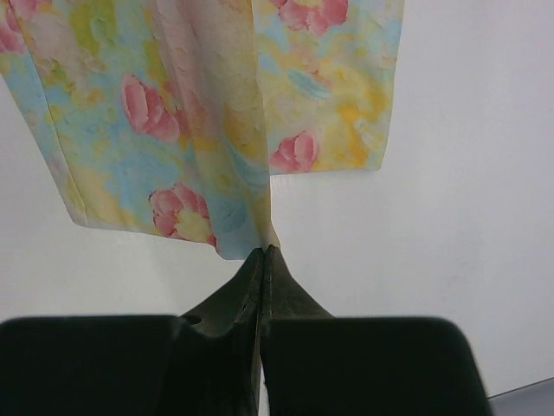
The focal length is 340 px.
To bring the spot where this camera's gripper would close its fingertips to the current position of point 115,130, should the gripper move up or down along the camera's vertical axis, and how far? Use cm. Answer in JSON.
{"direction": "up", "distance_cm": 6.7}

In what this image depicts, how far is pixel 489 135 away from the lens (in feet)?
0.879

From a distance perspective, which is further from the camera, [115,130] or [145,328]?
[115,130]

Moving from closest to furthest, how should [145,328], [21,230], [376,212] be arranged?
[145,328]
[21,230]
[376,212]

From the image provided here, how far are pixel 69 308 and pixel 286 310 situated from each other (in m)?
0.252

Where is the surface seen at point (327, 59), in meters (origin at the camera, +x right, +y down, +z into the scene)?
(0.030, -0.094, 0.211)

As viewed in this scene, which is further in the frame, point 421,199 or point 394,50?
point 421,199

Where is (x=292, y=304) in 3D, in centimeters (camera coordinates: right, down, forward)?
(0.3, 2.3, 8.5)

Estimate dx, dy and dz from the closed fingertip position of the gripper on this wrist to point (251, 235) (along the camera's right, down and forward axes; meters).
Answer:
(-0.007, -0.008, 0.006)

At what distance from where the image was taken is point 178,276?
0.270 meters

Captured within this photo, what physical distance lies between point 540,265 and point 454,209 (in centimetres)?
14.3

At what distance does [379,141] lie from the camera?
24.8cm

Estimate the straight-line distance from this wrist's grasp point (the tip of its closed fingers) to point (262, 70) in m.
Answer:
0.117

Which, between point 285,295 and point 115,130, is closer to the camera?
point 285,295

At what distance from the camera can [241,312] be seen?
0.080 metres

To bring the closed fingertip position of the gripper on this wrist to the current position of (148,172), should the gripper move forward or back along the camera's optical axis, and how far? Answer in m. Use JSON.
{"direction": "forward", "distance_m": 0.065}

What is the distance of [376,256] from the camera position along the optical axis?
302mm

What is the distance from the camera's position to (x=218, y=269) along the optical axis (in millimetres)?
275

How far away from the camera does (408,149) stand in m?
0.259

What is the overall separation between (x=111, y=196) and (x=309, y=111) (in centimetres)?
14.2

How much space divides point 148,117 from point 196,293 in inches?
5.82

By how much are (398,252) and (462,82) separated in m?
0.145

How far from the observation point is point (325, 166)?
248 mm

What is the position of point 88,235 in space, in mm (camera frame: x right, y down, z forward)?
(-135, 18, 241)

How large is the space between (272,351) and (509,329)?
1.517 ft

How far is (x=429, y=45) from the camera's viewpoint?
8.94 inches

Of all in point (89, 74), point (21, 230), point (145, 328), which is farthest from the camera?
point (21, 230)
